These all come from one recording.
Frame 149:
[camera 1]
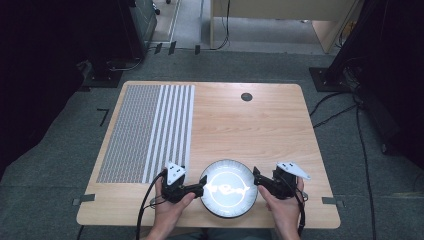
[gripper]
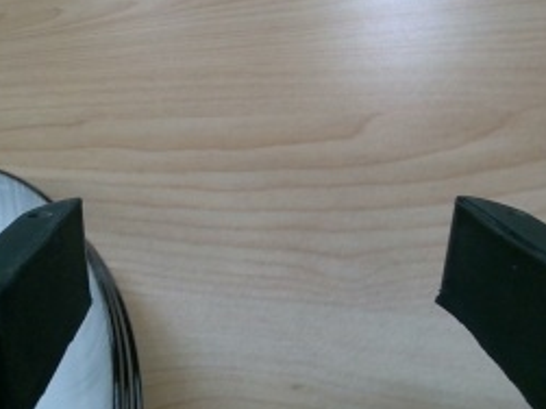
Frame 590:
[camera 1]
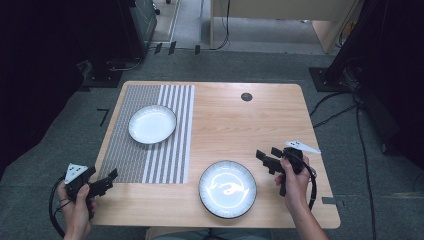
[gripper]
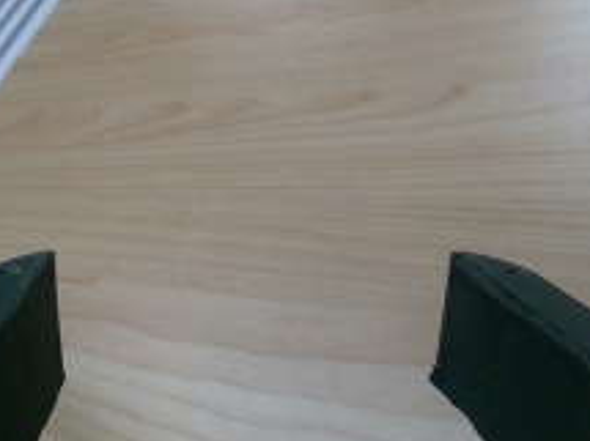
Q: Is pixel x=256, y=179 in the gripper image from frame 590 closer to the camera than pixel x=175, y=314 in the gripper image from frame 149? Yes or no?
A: No.
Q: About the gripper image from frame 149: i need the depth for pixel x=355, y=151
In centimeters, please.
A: 19.2 centimetres.
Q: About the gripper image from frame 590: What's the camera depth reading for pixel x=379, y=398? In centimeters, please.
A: 16.5 centimetres.
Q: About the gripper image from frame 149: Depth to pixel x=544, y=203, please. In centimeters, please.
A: 17.1 centimetres.
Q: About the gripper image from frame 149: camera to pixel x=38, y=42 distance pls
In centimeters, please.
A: 26.2 centimetres.
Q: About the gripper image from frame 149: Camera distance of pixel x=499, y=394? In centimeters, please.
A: 14.0 centimetres.
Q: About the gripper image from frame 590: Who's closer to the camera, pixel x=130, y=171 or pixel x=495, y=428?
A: Pixel x=495, y=428.
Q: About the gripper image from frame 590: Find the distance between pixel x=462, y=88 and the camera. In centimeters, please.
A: 22.9 centimetres.
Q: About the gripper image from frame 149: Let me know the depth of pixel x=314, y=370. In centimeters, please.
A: 14.9 centimetres.
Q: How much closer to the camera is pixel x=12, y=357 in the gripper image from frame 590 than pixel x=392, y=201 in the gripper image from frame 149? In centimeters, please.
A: 10.4 centimetres.
